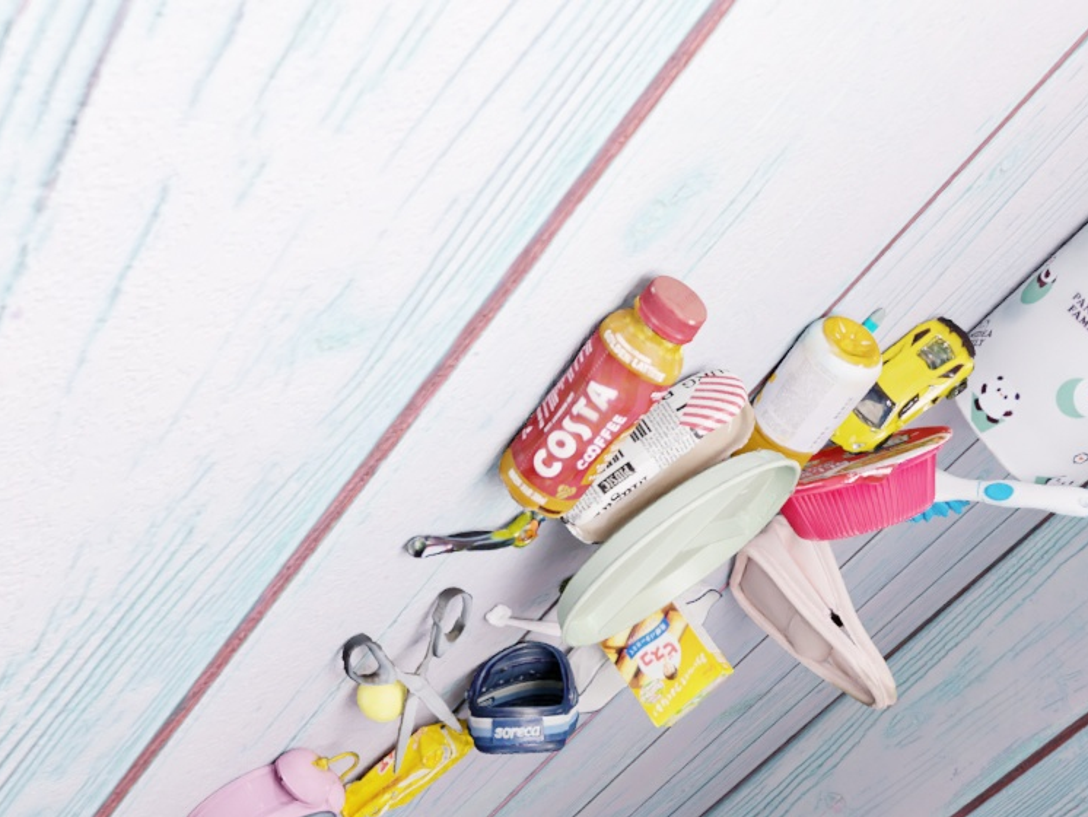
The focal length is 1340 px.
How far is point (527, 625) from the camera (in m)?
1.190
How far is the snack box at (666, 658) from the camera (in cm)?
126.9
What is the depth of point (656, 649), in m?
1.389
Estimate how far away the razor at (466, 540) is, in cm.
94.8
